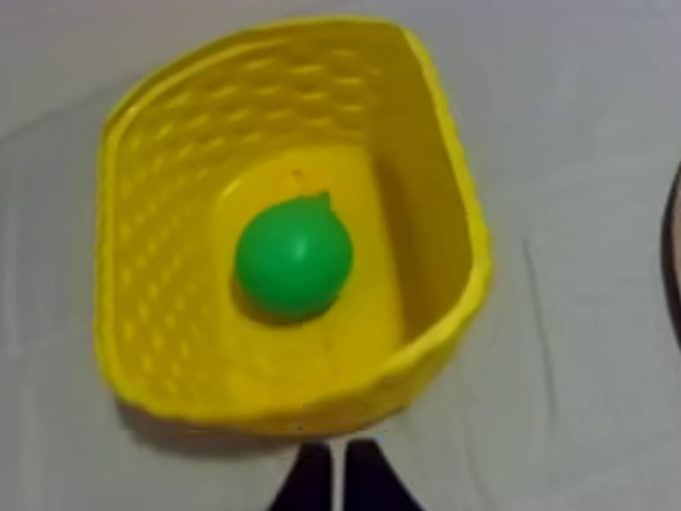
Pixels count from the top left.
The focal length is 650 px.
- Which one is farther, camera-wise: the pear or the yellow basket?
- the pear
- Would a 40 mm slot accommodate the pear widthwise? Yes or no?
- no
